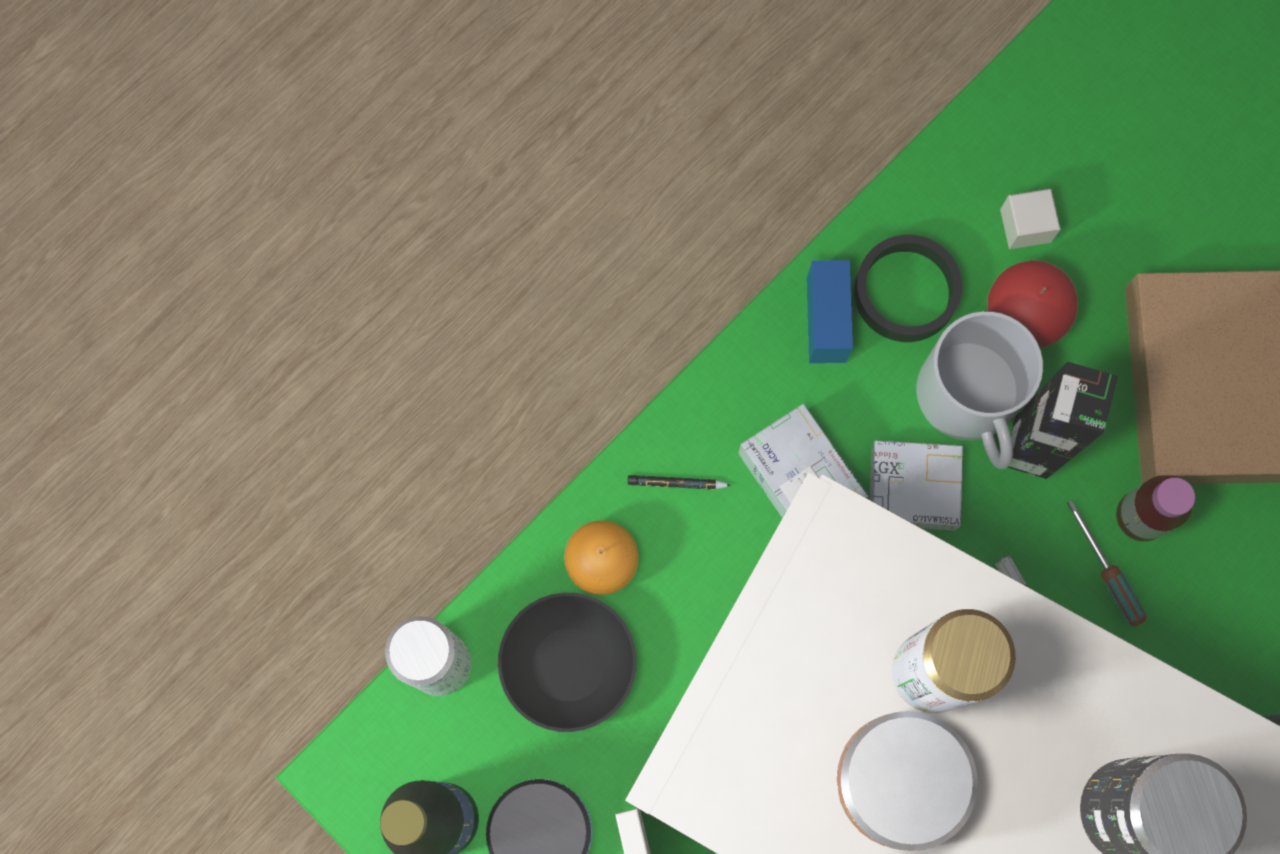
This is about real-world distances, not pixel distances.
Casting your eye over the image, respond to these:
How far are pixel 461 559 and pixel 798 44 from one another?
0.868 meters

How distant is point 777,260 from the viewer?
2.284 m

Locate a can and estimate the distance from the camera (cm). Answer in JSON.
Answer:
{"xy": [428, 656], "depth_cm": 126.6}

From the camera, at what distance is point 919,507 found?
4.589ft

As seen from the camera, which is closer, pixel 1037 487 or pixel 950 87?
pixel 1037 487

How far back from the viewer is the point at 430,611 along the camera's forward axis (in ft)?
7.150

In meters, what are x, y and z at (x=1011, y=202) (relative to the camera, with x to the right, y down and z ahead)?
(0.324, -0.196, 1.447)

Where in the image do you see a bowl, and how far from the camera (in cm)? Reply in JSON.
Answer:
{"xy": [567, 662], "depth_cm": 139.4}

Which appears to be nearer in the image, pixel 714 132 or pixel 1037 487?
pixel 1037 487

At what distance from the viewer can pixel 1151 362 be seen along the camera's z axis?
1409 mm

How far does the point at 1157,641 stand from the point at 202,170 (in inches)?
58.79

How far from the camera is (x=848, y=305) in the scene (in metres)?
1.415

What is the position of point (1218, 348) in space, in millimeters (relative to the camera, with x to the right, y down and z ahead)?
(492, -67, 1411)

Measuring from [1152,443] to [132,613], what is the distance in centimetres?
136.9

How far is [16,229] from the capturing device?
229.9 centimetres

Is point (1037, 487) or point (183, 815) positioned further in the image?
point (183, 815)

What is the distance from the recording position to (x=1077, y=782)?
106.2 centimetres

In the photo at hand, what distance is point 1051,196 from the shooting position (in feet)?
4.748

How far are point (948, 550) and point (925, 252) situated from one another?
0.442 metres
